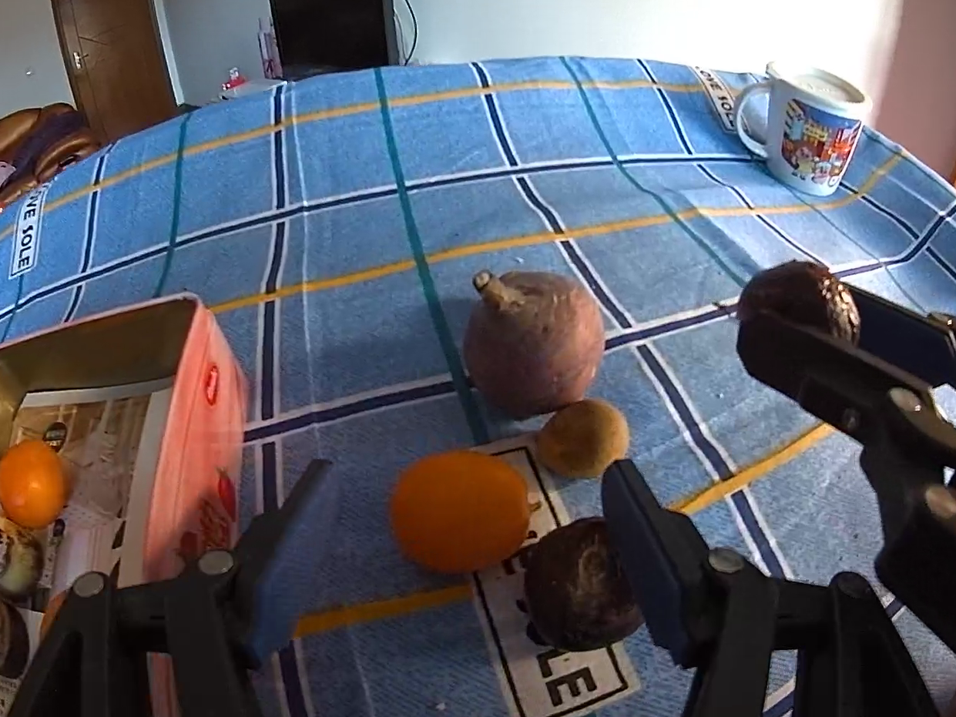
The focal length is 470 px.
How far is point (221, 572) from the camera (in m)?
0.067
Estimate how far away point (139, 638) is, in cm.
5.5
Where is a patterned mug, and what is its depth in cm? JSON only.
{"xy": [808, 145], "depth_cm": 27.9}
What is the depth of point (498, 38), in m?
1.200
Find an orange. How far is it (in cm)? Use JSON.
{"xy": [457, 506], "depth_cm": 11.8}
